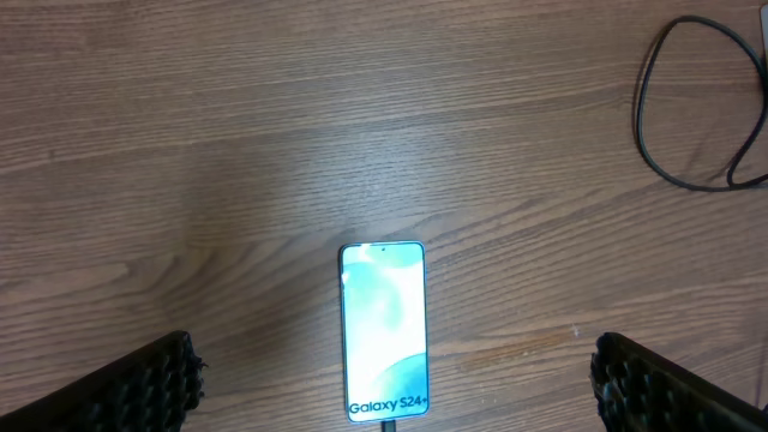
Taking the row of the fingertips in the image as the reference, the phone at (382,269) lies above it.
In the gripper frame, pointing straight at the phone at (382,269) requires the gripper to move down.
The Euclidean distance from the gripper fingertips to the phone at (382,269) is 9.7 inches.
